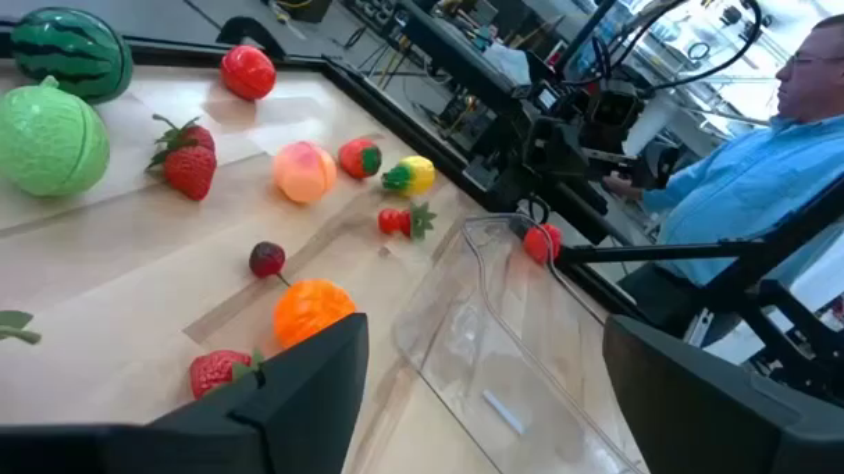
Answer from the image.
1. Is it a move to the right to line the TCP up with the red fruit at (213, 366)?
No.
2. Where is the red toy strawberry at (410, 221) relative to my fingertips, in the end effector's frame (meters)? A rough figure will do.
It's 0.04 m to the left, 0.06 m down and 0.30 m forward in the gripper's frame.
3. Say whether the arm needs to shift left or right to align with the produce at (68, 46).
I'd say left.
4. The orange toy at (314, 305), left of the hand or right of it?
It's left for the orange toy at (314, 305).
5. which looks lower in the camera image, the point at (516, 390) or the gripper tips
In the camera image, the point at (516, 390) appears lower than the gripper tips.
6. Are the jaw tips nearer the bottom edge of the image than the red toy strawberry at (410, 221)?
Yes.
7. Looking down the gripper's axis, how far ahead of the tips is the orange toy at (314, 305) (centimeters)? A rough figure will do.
It's 13 cm.
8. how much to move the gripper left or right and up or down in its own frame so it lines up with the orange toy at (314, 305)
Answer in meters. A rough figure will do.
The sideways and vertical offset from the gripper's axis to the orange toy at (314, 305) is 0.08 m to the left and 0.06 m down.
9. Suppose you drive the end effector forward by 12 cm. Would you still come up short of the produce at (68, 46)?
Yes.
